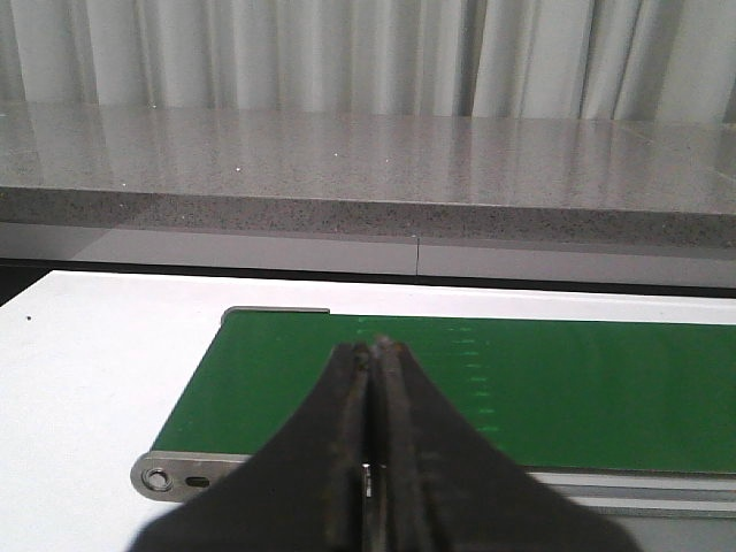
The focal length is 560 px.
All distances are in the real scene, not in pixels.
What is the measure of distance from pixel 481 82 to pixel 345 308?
2.004 feet

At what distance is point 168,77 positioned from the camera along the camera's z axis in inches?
39.87

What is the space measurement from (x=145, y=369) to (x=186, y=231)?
0.20 metres

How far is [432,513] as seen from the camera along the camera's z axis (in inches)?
2.55

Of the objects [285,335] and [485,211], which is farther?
[485,211]

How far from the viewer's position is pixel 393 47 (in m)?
1.00

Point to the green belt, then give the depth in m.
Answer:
[552,368], 0.357 m

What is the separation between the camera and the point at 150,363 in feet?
1.57

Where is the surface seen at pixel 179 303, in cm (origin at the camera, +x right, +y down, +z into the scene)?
(-19.4, 5.4, 58.2)

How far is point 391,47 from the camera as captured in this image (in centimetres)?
100.5

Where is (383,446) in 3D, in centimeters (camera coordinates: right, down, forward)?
(0.2, 3.1, 8.9)

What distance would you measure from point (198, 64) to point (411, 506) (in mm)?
1065

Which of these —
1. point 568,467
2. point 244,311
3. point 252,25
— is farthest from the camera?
point 252,25

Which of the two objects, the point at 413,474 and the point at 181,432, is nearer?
the point at 413,474

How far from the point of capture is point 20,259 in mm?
652

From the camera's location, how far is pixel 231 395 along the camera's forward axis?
32.8cm

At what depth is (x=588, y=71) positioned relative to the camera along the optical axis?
1031 millimetres

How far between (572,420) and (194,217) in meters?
0.45
